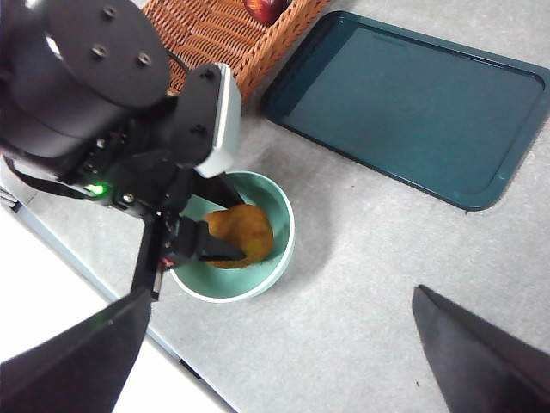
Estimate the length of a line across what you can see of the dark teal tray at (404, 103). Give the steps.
True size ≈ 27.0 cm
Opposite edges: (299, 47), (528, 149)
Size in pixels = √((528 - 299)² + (149 - 47)²) = 251 px
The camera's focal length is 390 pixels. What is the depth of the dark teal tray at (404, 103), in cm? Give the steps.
Distance from the camera = focal length × true size / size in pixels = 390 × 27.0 / 251 = 42.0 cm
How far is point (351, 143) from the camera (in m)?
0.397
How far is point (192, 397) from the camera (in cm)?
34.5
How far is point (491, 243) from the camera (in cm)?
32.8
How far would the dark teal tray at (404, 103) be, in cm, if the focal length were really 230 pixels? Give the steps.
Distance from the camera = focal length × true size / size in pixels = 230 × 27.0 / 251 = 24.7 cm
